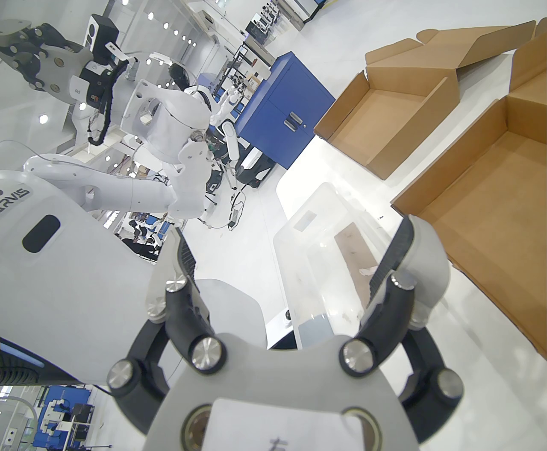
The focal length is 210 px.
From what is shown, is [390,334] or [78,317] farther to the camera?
[78,317]

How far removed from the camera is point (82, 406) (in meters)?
2.730

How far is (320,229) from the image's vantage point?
0.528m

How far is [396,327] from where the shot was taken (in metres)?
0.065

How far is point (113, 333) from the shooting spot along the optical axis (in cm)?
29.4

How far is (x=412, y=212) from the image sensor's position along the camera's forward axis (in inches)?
13.78

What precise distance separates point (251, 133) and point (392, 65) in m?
0.970

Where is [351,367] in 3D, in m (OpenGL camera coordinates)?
(0.019, -0.041, -0.054)

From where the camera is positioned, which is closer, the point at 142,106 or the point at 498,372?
the point at 498,372

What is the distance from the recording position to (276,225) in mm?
2158

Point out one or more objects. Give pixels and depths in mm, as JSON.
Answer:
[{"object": "cardboard box", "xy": [482, 223], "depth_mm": 282}, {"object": "glossy white desk", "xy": [479, 333], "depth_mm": 239}]

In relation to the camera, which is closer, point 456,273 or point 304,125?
point 456,273

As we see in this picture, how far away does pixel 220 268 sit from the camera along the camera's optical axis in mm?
2634

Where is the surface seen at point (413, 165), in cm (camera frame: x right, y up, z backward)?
(26.3, 10.1, -41.0)

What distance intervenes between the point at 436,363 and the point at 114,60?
1.546 ft

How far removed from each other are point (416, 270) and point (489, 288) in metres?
0.278

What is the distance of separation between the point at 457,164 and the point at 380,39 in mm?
2840

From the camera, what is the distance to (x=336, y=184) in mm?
555
